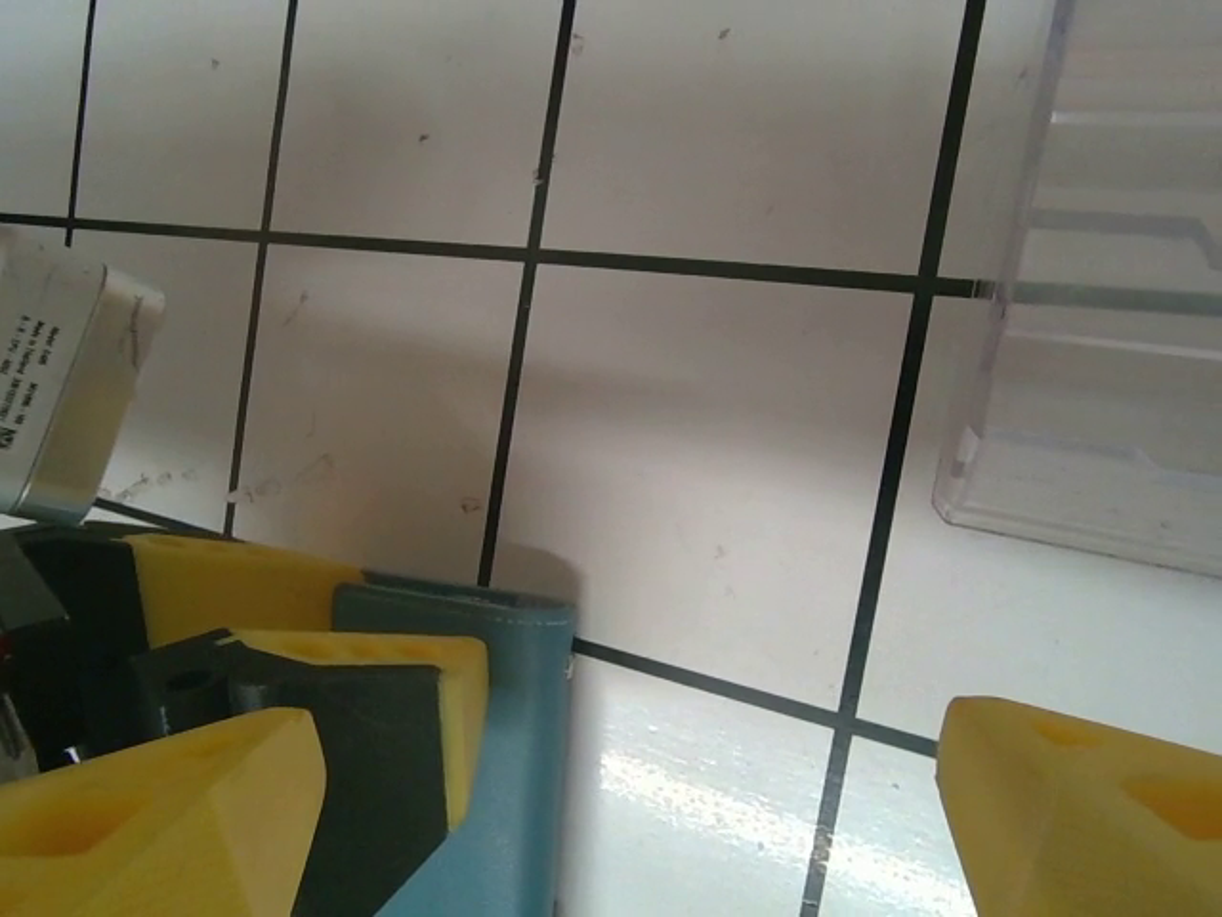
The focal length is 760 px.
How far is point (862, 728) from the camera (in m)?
0.170
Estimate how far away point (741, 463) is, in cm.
18.1
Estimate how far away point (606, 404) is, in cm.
19.5
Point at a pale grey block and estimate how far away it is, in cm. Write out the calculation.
Pixel: (58, 371)
Edge pixels: (82, 255), (82, 518)
Size in pixels = 518 - 255 = 263 px
Real size ~ 4.5 cm
Distance = focal length * real size / size in pixels = 760 * 4.5 / 263 = 13.0 cm
